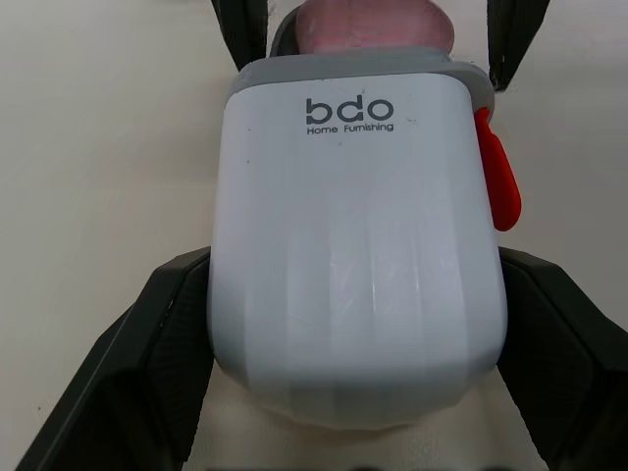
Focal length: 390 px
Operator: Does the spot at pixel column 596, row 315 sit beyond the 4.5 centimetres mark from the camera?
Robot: Yes.
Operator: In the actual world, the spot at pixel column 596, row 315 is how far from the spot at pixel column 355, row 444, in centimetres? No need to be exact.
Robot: Around 6 centimetres.
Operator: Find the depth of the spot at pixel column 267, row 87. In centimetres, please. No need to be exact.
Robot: Around 9 centimetres.
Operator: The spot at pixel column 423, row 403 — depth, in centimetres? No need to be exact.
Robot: Around 7 centimetres.
